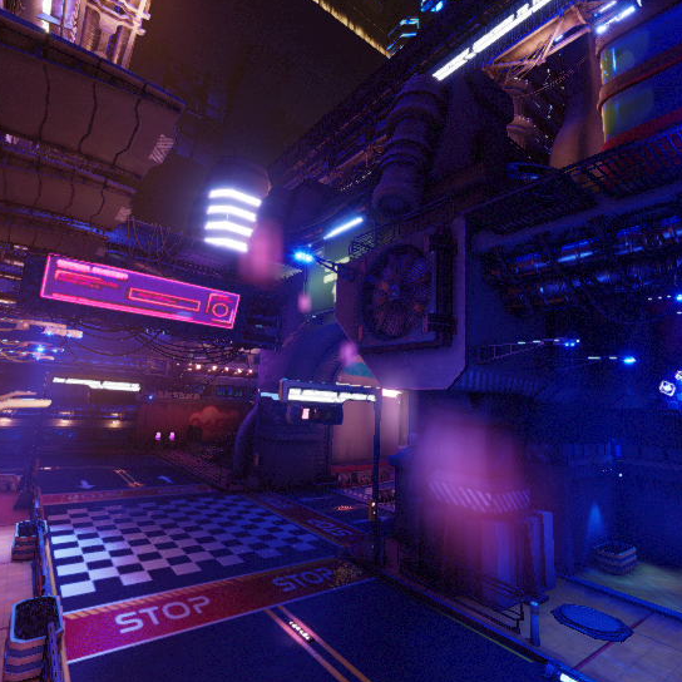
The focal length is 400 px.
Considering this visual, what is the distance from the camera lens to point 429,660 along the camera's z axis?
37.2ft

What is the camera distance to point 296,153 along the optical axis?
64.4 m

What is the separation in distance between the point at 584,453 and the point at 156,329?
25953 millimetres

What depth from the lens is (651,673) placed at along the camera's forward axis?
1128 centimetres

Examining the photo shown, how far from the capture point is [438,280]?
14003 mm

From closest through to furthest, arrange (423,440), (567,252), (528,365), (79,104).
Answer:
(79,104) < (567,252) < (528,365) < (423,440)

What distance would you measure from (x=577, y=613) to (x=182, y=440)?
146 ft

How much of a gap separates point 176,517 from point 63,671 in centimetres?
1288

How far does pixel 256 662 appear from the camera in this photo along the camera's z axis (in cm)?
1057

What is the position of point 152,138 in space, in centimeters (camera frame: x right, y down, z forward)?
(-469, -504, 955)

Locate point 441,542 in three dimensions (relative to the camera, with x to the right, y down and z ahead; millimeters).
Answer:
(3840, 7698, 15953)

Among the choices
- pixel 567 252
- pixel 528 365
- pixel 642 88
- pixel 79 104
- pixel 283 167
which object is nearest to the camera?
pixel 79 104

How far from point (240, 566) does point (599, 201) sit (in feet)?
58.9

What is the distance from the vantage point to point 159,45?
235 feet

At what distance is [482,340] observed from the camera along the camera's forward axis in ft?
47.6

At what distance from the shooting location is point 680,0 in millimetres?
28453

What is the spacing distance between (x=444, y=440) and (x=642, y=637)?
8095 mm

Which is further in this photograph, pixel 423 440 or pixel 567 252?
pixel 423 440

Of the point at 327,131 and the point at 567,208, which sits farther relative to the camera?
the point at 327,131

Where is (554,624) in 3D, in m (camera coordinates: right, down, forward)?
(6.73, 8.96, 13.41)

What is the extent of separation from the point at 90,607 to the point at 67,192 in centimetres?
1314

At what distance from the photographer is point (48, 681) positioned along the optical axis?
29.4 ft

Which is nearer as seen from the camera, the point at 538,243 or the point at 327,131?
the point at 538,243
